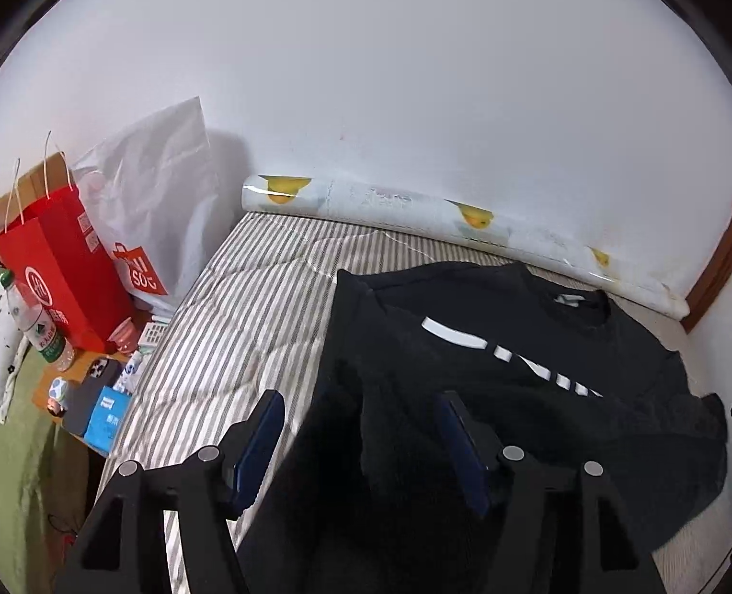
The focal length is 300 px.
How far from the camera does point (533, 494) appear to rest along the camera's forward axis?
0.052 metres

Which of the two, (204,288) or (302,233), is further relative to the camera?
(302,233)

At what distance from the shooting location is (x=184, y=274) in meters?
0.354

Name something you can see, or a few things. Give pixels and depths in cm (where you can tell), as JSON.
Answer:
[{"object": "striped mattress", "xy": [250, 322], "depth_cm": 24.1}, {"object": "black sweatshirt", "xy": [485, 370], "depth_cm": 21.4}, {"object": "rolled printed sheet", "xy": [461, 222], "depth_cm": 34.4}, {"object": "red paper bag", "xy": [62, 279]}]

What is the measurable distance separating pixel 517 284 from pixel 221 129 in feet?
1.420

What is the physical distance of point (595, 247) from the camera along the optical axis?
39.2cm

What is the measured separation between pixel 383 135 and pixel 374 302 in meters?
0.232

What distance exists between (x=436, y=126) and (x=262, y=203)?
0.786ft

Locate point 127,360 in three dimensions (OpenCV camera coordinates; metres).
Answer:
(-0.374, 0.092, 0.346)

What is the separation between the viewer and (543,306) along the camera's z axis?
0.287 m

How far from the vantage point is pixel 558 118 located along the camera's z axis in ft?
0.931

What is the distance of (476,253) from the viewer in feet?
1.188

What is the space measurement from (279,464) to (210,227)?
31.7cm

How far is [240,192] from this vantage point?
36.3cm

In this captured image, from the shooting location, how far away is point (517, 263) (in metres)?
0.318

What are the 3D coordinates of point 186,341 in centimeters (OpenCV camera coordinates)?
(-15.3, 3.6, 21.7)

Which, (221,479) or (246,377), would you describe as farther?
(246,377)

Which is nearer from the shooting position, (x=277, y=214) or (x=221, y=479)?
(x=221, y=479)
